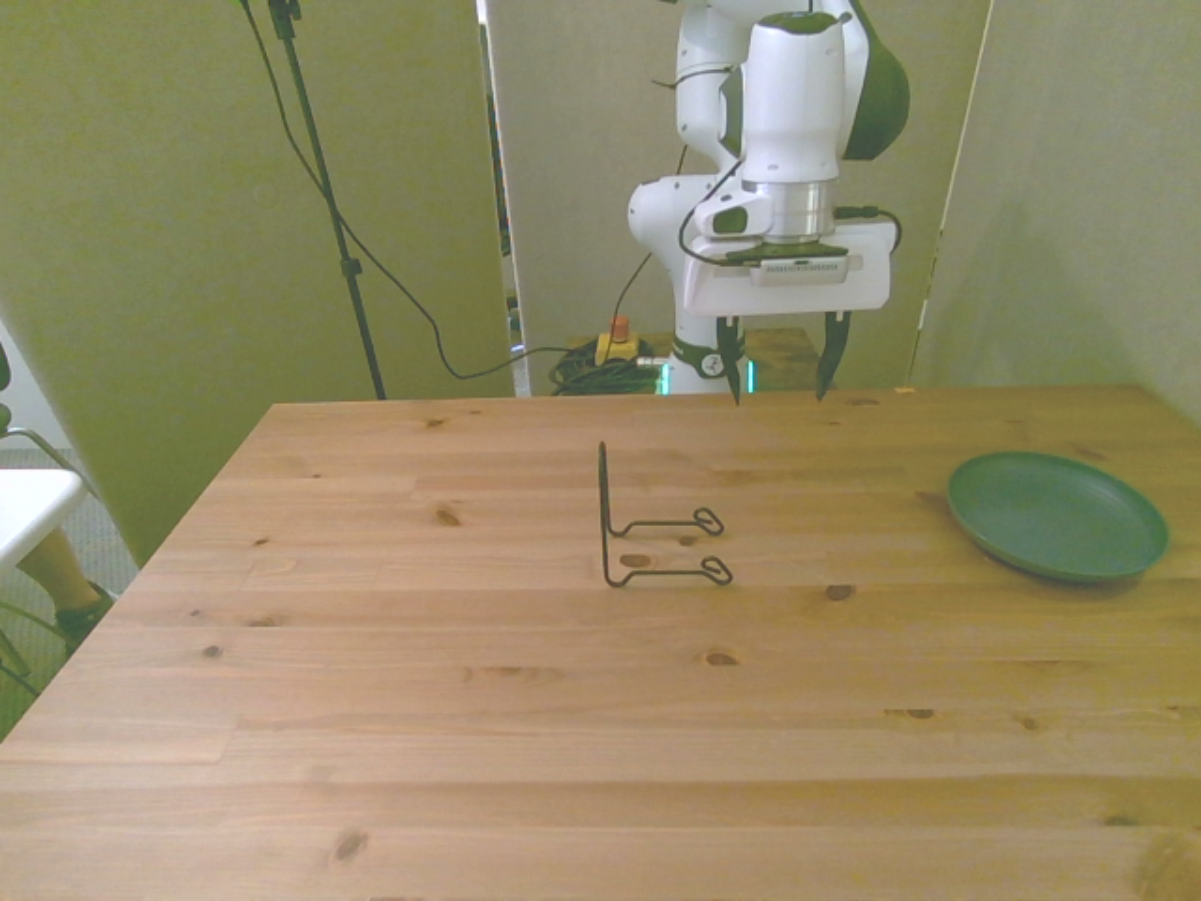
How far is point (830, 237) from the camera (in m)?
0.681
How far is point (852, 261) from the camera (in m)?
0.693
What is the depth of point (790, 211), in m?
0.646
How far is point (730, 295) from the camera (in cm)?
70.8
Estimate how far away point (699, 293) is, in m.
0.708
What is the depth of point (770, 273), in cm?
70.0
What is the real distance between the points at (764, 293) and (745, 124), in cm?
15.2
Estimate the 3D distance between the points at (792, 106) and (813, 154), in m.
0.045
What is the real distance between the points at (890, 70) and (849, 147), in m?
0.072
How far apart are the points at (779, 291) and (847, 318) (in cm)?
7.6
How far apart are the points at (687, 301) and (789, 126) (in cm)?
17.5
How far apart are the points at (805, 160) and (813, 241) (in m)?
0.076
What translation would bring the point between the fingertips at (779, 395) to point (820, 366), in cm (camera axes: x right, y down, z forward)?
3.7, -2.7, -2.1
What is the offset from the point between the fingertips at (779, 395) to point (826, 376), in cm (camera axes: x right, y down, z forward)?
4.2, -1.7, -2.3
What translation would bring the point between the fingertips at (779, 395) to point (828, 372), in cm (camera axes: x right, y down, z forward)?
4.4, -2.1, -2.5
